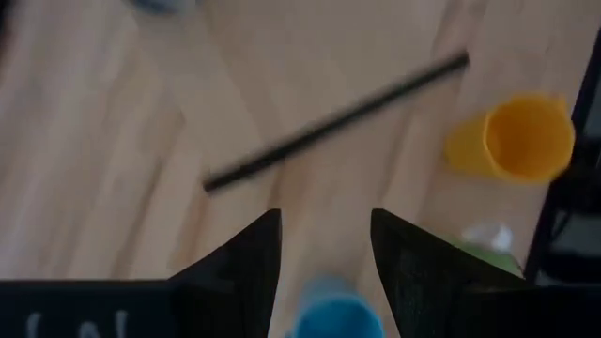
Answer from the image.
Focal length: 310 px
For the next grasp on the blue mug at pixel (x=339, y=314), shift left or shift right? right
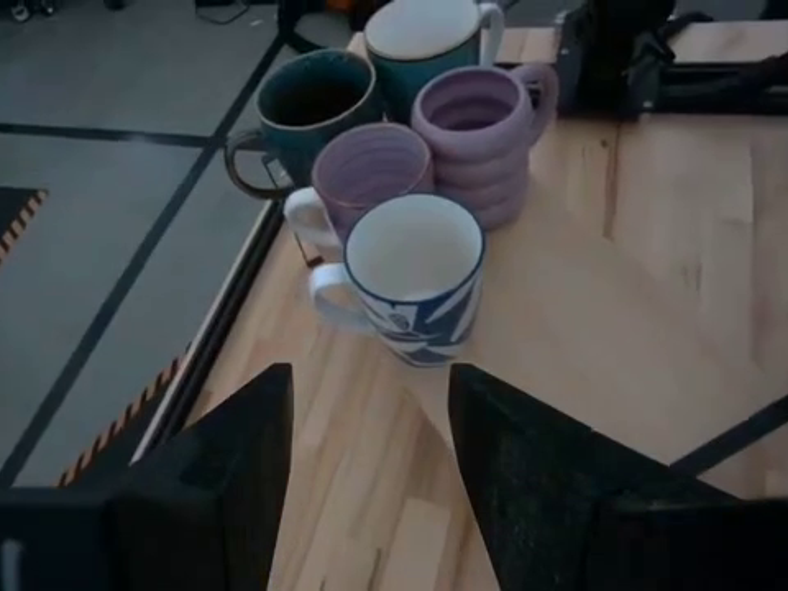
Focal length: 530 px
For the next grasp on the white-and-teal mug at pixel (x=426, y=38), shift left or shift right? right
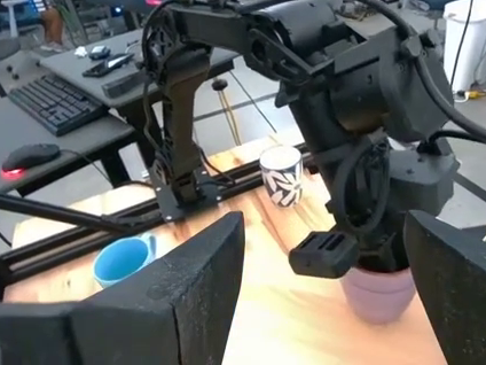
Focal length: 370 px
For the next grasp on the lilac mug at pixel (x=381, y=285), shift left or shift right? right
